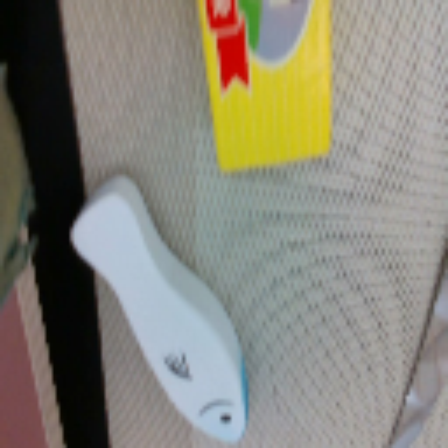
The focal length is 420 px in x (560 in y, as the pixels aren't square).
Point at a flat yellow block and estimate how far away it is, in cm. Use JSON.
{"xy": [271, 78], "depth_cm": 12.1}
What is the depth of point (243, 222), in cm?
16.0
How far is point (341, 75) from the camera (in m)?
0.137
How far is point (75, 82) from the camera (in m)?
0.146
